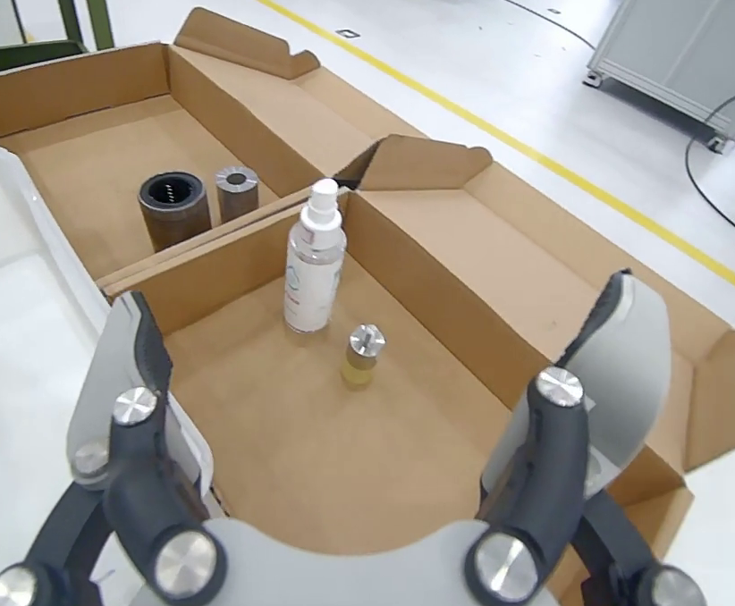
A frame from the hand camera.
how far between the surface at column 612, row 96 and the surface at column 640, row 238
151 cm.
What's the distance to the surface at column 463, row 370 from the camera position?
36 cm.
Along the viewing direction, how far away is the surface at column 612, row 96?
255 cm.
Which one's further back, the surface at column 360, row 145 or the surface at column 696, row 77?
The surface at column 696, row 77.
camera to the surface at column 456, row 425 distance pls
33 cm.
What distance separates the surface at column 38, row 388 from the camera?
30 cm.
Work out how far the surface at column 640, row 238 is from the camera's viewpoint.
159 cm.
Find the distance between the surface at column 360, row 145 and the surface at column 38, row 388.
41 cm.
